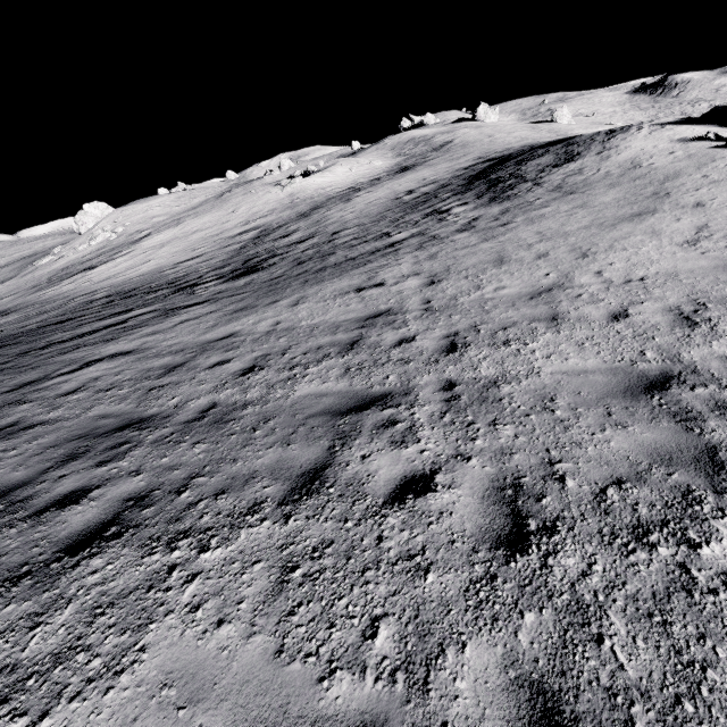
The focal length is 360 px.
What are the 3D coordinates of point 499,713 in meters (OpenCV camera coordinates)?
(0.79, 2.05, 2.13)

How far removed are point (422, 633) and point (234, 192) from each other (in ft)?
163

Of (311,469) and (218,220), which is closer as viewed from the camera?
(311,469)

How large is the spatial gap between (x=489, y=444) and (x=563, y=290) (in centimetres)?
581

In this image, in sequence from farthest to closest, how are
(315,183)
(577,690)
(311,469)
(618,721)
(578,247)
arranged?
1. (315,183)
2. (578,247)
3. (311,469)
4. (577,690)
5. (618,721)

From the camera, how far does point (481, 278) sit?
393 inches

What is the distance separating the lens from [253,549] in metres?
3.31

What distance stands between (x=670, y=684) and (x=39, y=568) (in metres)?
4.99

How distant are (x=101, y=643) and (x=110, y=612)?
24 cm

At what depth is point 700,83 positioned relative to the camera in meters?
73.2

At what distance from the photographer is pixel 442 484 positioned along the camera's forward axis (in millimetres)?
3852

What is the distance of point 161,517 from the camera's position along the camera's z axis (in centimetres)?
381

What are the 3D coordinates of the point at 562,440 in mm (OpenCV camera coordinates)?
(2333, 897, 4254)

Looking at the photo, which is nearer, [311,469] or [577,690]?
[577,690]

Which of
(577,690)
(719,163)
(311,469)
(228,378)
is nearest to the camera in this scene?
(577,690)

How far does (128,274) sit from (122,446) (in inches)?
1050

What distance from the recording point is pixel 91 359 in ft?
33.1

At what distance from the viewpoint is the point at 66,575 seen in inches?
128

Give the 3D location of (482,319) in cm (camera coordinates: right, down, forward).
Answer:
(256, -94, 784)

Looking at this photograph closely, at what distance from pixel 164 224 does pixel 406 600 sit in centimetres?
4693

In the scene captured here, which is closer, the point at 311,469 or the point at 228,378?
the point at 311,469

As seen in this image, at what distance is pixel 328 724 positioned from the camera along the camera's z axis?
215 cm

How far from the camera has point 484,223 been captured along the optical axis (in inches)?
579
